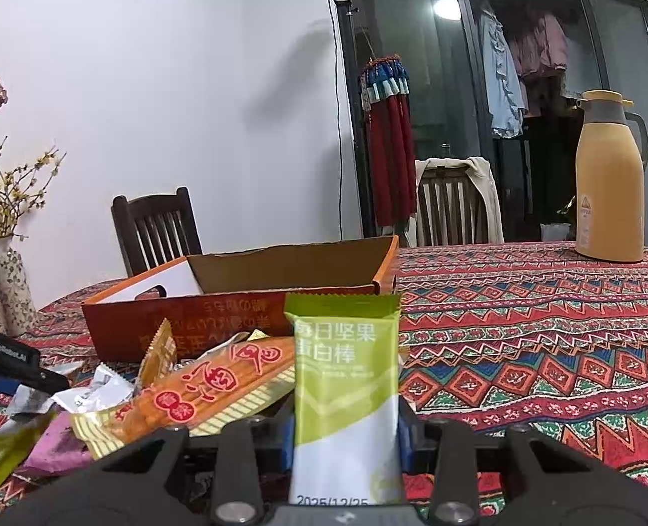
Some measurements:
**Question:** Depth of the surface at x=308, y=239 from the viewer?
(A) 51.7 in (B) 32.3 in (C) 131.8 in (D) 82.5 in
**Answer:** D

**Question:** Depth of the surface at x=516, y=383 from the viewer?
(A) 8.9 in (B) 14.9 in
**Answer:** A

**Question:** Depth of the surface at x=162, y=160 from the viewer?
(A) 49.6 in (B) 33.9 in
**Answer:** A

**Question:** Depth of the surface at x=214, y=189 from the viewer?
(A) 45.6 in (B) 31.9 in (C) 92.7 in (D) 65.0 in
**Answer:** D

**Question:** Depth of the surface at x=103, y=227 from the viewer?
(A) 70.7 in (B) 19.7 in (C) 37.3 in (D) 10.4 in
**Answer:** C

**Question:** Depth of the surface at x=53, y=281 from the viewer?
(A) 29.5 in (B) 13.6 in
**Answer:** A

